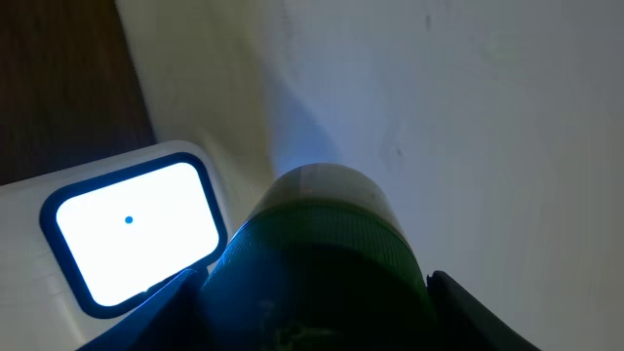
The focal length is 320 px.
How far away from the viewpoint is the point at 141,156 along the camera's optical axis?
0.184 m

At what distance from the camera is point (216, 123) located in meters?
0.248

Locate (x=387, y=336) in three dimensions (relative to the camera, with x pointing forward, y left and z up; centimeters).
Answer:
(7.8, -1.9, -4.0)

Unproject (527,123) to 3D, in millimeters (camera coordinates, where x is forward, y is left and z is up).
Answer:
(157, -110, 26)

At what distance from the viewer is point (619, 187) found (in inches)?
5.78

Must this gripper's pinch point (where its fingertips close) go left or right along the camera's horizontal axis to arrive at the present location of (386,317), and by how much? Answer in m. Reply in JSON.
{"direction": "right", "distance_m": 0.019}

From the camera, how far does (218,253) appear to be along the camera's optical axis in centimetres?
21.7

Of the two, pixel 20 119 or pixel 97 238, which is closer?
pixel 97 238

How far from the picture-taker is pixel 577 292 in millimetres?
165

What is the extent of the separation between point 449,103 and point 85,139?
0.248 meters

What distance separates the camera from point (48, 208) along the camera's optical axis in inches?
5.98

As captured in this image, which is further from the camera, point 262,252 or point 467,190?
point 467,190

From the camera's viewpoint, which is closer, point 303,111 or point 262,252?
point 262,252

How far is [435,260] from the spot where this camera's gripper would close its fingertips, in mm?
130

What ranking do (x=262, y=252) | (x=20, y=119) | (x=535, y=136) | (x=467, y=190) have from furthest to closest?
(x=20, y=119), (x=467, y=190), (x=535, y=136), (x=262, y=252)

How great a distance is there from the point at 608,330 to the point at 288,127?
0.695ft

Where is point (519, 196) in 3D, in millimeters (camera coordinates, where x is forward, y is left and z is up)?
(167, -111, -12)

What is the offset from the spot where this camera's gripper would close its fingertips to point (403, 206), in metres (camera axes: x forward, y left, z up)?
(0.102, -0.059, 0.015)

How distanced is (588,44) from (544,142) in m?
0.046

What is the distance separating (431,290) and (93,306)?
170 millimetres

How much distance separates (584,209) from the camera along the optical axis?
0.509 feet

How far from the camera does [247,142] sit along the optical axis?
0.240 meters

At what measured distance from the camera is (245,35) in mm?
218

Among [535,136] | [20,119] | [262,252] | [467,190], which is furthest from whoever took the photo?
[20,119]

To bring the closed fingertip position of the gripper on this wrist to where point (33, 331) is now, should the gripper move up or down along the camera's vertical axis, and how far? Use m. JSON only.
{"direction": "down", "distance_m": 0.042}

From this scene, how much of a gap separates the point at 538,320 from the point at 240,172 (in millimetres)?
215

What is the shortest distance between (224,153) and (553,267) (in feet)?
0.738
